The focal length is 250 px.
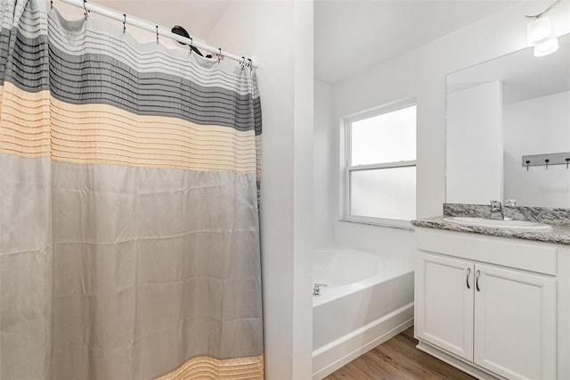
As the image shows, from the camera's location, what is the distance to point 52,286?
3.14ft

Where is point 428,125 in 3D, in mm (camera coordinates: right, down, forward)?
(1290, -579, 2277)

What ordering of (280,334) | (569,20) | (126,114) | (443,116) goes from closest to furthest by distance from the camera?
(126,114) < (280,334) < (569,20) < (443,116)

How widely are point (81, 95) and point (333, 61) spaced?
222 cm

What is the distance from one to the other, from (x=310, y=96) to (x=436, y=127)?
1.52 metres

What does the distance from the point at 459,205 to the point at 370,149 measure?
1.14 metres

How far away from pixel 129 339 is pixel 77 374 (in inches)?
8.2

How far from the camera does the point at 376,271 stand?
90.5 inches

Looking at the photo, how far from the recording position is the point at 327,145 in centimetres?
309

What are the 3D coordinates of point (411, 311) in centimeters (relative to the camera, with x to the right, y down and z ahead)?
(105, 101, 211)

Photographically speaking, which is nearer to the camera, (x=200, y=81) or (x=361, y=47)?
(x=200, y=81)

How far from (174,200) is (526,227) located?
1.99 meters

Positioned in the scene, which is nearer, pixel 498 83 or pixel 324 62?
pixel 498 83

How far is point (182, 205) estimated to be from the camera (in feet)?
4.07

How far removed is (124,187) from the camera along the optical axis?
1079 millimetres

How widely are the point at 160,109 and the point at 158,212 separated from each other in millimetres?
482

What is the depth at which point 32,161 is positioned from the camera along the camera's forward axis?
89cm

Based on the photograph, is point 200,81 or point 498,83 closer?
point 200,81

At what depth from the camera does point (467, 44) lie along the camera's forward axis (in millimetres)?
2023

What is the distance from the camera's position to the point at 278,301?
1322 mm

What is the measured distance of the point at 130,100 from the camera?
3.66 ft

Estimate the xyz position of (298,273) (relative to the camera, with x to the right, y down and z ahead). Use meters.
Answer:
(0.07, 0.41, 1.25)

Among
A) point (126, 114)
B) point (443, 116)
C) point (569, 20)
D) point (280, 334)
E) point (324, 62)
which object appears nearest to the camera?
point (126, 114)
